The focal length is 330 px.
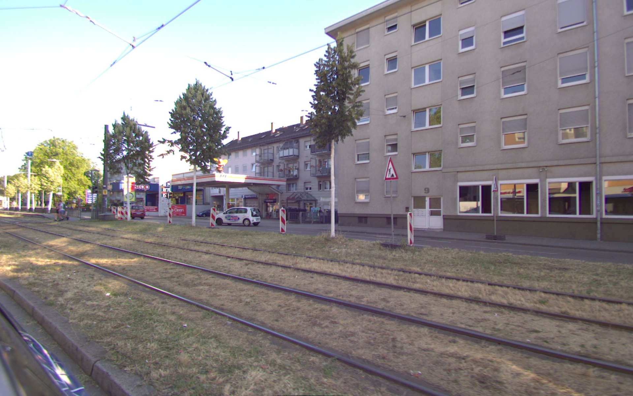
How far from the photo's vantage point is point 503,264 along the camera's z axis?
8.24 m

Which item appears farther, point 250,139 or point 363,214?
point 250,139

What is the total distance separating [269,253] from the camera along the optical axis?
1076 cm

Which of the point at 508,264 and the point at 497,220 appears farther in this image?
the point at 497,220

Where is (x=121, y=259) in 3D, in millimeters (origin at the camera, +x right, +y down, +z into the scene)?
(-5358, 1708, 9253)

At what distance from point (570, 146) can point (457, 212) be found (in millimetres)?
6060

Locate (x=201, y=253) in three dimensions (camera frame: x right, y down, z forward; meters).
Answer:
(-3.53, 1.78, 10.56)

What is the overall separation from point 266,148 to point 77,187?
55.4 m

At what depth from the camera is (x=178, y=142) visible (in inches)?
700

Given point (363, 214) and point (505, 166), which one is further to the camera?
point (363, 214)

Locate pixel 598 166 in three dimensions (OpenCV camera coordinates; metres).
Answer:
(13.15, -1.36, 15.07)

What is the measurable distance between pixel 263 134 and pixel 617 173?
5434 cm

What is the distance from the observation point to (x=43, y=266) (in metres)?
7.89

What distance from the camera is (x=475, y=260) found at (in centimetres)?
888

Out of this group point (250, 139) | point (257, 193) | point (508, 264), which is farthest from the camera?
point (250, 139)

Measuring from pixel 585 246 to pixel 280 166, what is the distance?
4116 centimetres

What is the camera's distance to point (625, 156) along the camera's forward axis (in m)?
14.5

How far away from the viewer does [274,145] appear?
5215cm

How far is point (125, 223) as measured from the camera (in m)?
24.8

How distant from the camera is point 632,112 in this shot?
47.5 feet

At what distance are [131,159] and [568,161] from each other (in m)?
26.6

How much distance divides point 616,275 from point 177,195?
7571 cm

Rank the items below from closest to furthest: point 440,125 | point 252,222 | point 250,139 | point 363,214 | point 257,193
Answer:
point 440,125
point 363,214
point 252,222
point 257,193
point 250,139
